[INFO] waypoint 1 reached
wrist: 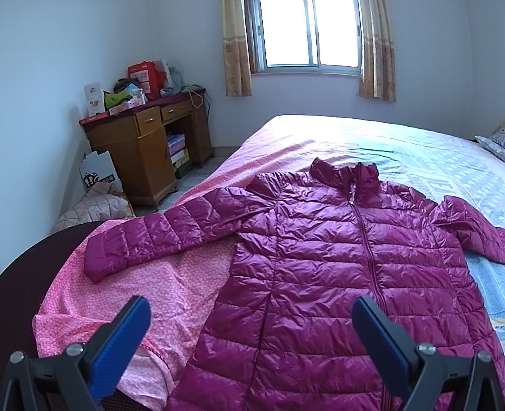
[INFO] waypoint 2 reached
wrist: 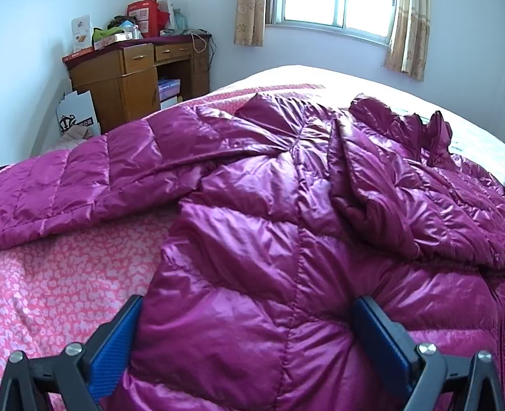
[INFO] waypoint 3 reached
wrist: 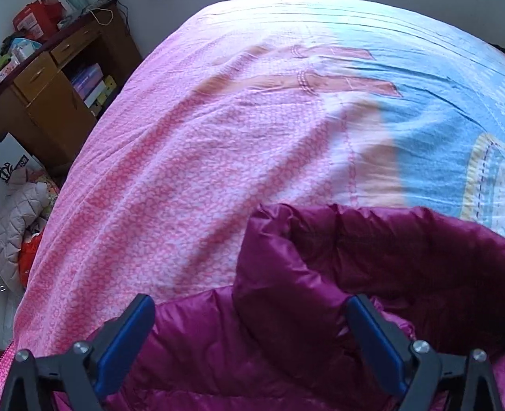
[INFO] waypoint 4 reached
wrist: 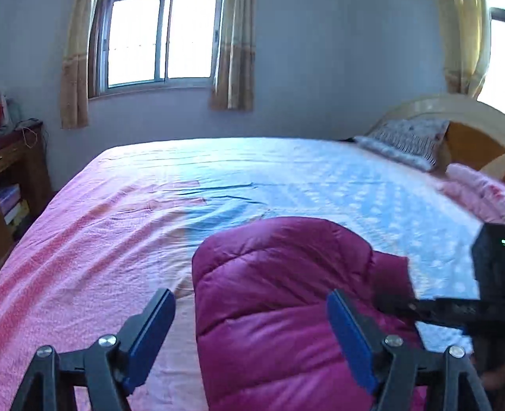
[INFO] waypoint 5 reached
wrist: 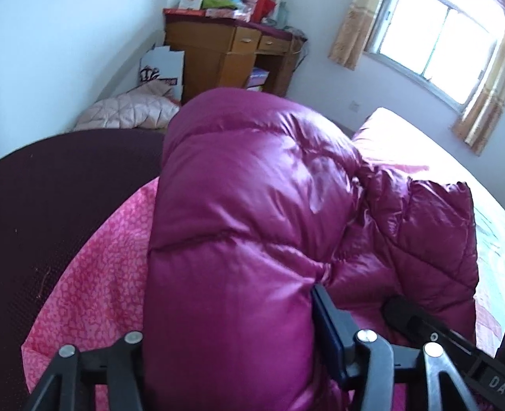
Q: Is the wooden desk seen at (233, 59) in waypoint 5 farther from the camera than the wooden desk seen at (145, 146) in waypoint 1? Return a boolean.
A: false
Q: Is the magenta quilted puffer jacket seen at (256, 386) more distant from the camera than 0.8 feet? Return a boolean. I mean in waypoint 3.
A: false
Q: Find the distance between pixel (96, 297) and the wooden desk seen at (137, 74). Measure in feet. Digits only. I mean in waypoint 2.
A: 4.9
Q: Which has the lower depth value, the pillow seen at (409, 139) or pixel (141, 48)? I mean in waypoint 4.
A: pillow seen at (409, 139)
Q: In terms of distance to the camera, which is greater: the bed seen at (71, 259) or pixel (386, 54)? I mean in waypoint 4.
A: pixel (386, 54)
